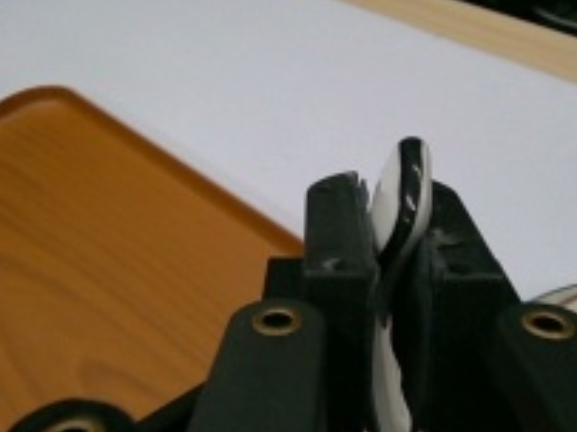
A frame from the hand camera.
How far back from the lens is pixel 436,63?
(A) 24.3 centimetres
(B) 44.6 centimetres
B
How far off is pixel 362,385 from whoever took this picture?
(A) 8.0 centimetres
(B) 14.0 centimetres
A
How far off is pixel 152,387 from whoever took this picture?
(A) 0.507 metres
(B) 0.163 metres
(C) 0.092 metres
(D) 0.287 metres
D
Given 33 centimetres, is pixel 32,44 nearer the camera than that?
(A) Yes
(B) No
B
